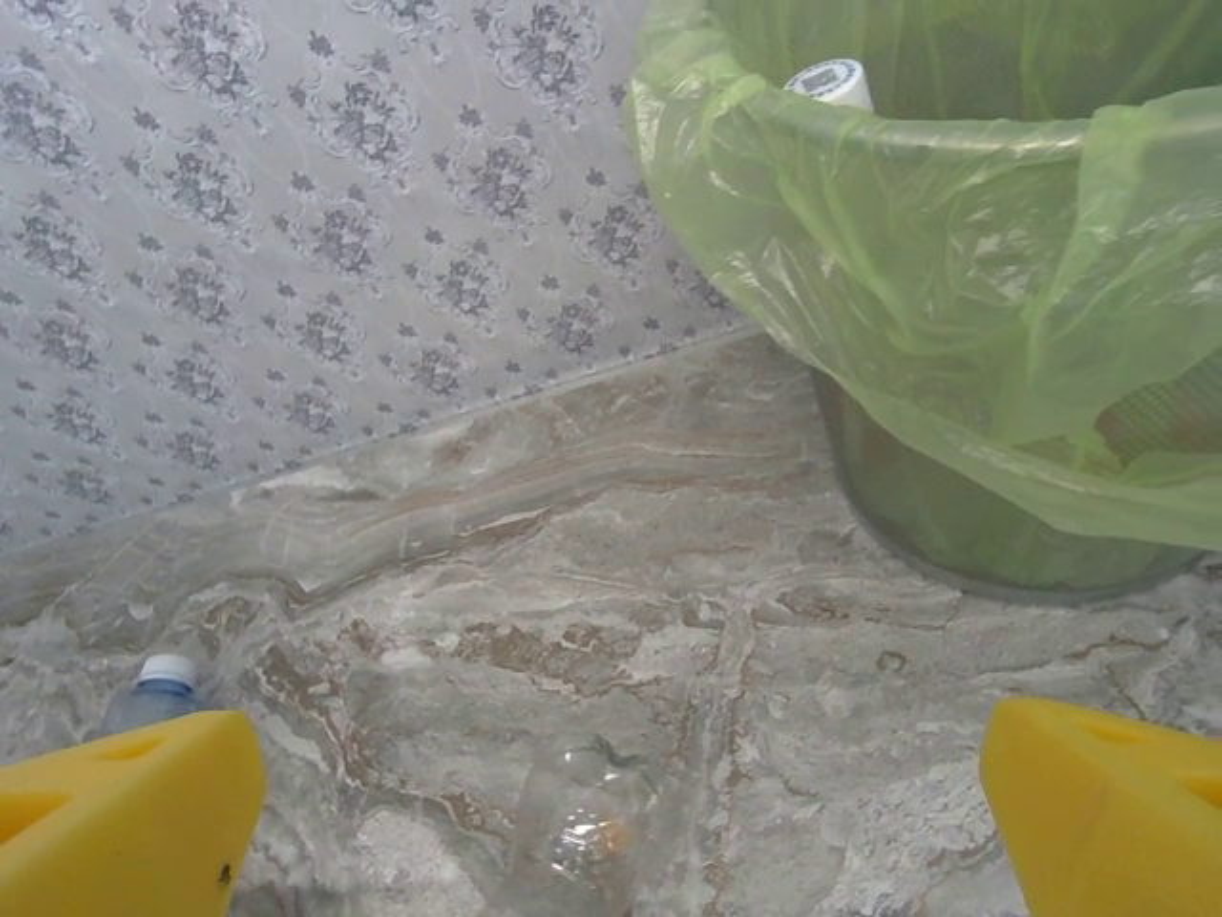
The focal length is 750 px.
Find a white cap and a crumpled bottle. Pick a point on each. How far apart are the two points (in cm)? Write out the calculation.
White cap: pixel (829, 81), depth ≈ 26.2 cm
Crumpled bottle: pixel (585, 831), depth ≈ 37.9 cm
Difference across the image ≈ 33.7 cm
Depth difference = 37.9 − 26.2 = 11.7 cm
Straight-line distance = √(difference across the image² + depth difference²) = √(33.7² + 11.7²) = 35.7 cm
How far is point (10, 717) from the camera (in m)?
0.561
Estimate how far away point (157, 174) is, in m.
0.452
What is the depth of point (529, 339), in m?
0.575
